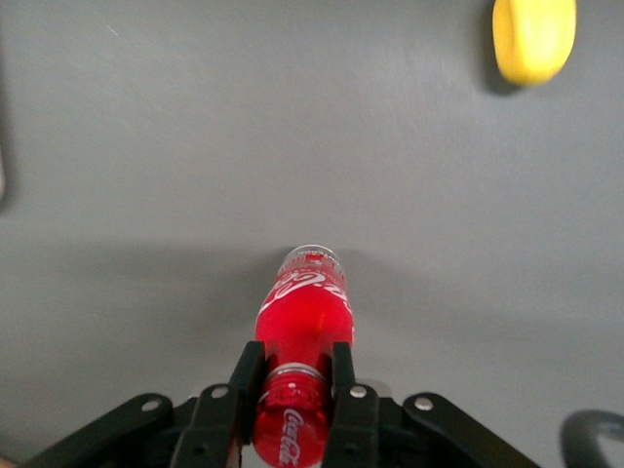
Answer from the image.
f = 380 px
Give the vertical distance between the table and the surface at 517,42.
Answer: 4 cm
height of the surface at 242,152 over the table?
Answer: 0 cm
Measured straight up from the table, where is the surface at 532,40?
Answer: 4 cm
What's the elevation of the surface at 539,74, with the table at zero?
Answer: 3 cm
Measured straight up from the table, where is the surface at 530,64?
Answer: 4 cm
